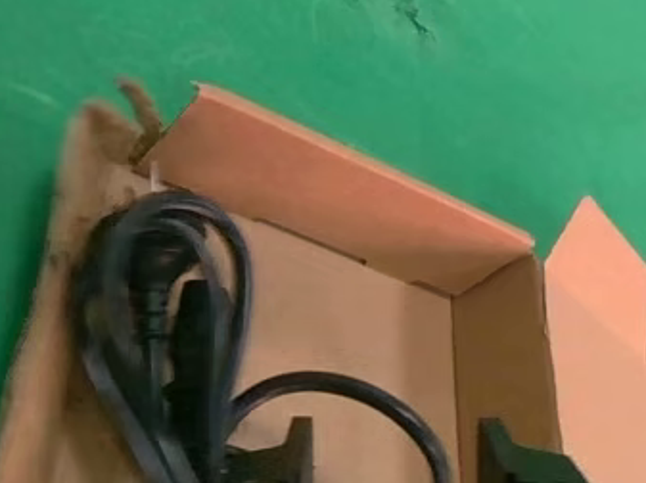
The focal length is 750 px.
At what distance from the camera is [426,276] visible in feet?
1.17

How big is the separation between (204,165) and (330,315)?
0.09 meters

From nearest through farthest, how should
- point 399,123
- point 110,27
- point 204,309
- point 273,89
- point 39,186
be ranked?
point 204,309 < point 39,186 < point 110,27 < point 273,89 < point 399,123

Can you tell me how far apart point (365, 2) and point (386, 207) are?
0.540 ft

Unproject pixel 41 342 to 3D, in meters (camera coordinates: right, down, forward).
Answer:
(-0.078, 0.027, 0.213)

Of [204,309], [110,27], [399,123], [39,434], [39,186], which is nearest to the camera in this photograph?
[39,434]

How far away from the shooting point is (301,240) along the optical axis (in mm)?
326

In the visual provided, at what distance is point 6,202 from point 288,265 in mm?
114

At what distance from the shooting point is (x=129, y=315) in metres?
0.23

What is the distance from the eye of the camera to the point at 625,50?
63.8 cm

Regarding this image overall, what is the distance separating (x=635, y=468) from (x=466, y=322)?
12.9 cm

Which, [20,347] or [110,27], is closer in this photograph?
[20,347]

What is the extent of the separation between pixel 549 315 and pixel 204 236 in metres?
0.17

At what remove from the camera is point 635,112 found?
0.60m

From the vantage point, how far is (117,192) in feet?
0.89

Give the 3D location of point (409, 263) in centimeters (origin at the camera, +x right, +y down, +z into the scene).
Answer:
(4.0, 1.0, 34.7)

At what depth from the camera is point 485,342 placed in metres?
0.35

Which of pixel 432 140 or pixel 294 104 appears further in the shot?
pixel 432 140

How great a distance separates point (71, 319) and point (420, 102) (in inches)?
9.99

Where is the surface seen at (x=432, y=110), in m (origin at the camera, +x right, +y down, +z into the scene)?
(0.063, -0.076, 0.426)

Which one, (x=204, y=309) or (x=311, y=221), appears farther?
(x=311, y=221)

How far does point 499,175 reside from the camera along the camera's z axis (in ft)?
1.47

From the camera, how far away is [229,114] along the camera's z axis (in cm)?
25.9
